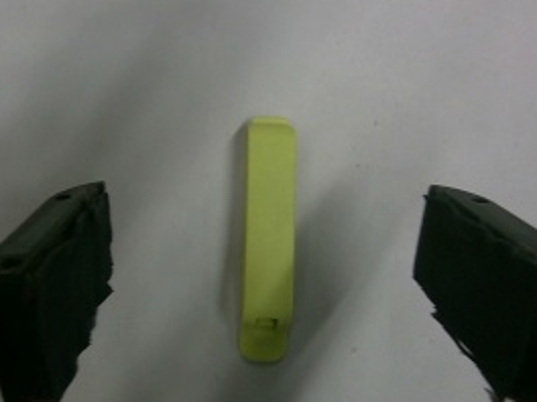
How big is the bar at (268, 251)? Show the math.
Real size ≈ 6.7 cm
Edges: (265, 362), (272, 119)
Apparent size = √((272 − 265)² + (362 − 119)²) = 243 px
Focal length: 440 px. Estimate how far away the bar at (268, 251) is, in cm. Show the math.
Distance from the camera = focal length × real size ÷ apparent size = 440 × 6.7 ÷ 243 = 12.1 cm
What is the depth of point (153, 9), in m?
0.13
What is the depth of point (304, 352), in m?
0.13
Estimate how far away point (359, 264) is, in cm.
12.8
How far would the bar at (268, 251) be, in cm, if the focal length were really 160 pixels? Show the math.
Distance from the camera = focal length × real size ÷ apparent size = 160 × 6.7 ÷ 243 = 4.4 cm
